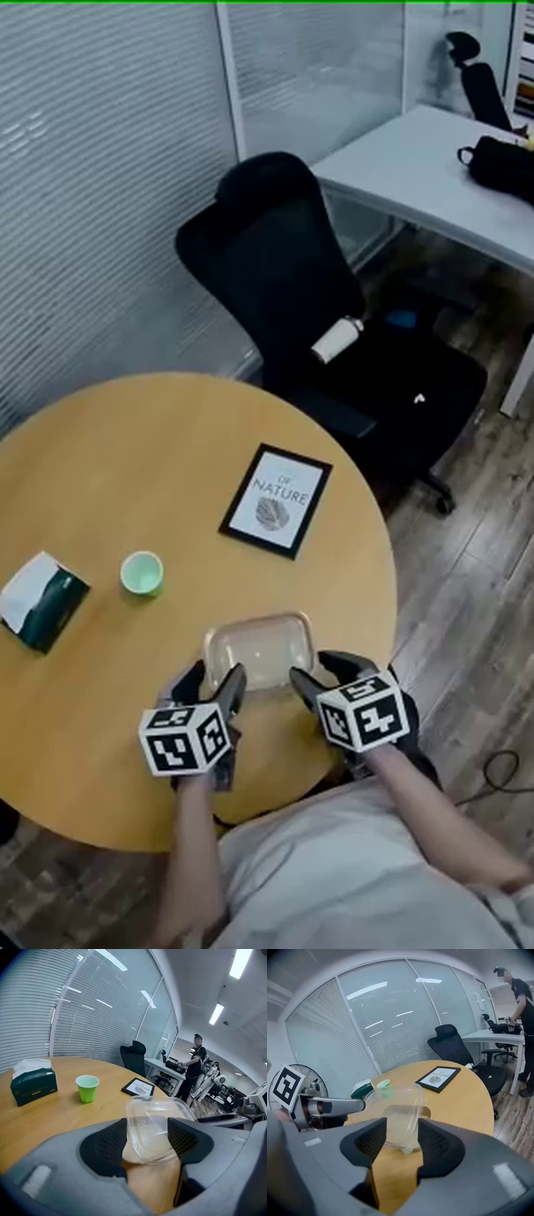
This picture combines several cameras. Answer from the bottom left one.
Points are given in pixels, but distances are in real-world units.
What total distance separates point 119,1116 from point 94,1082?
0.456ft

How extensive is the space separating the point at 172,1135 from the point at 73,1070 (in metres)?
0.511

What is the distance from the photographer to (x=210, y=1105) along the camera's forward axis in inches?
88.43

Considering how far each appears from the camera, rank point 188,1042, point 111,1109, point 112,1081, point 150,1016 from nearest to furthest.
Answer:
point 111,1109, point 112,1081, point 150,1016, point 188,1042

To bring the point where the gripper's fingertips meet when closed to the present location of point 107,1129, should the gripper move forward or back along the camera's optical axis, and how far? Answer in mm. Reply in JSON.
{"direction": "back", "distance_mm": 43}

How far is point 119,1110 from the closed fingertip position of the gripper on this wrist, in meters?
0.185

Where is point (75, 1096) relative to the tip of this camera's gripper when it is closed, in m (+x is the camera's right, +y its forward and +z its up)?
(-0.234, 0.149, 0.002)

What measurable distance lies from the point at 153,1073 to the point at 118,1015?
6.737ft

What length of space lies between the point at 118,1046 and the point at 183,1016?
12.738 feet

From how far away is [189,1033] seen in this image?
111.04 inches

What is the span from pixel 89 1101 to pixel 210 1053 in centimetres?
469.7

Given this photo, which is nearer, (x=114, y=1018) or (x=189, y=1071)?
(x=114, y=1018)

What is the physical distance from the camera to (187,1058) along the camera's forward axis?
3360mm

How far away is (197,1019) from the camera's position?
228.5cm

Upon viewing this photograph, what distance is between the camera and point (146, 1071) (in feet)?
7.038

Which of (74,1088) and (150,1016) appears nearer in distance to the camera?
(74,1088)

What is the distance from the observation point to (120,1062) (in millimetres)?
1199

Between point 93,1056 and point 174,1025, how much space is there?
10.336 feet

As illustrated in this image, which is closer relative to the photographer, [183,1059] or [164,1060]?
[164,1060]

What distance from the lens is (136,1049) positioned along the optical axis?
1.015 meters

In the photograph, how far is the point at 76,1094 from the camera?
265 mm

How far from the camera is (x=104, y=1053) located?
2.951 feet

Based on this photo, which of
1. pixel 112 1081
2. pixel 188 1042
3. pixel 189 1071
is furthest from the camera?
pixel 188 1042

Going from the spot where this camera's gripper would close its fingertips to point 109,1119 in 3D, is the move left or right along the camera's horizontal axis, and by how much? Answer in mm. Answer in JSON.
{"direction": "left", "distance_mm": 99}

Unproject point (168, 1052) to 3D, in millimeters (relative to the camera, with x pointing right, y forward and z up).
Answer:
(1547, 3209, 1378)

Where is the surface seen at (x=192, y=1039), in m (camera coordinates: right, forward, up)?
(2.765, 2.870, 2.087)

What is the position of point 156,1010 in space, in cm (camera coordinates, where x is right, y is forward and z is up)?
(39.4, 114.2, 139.5)
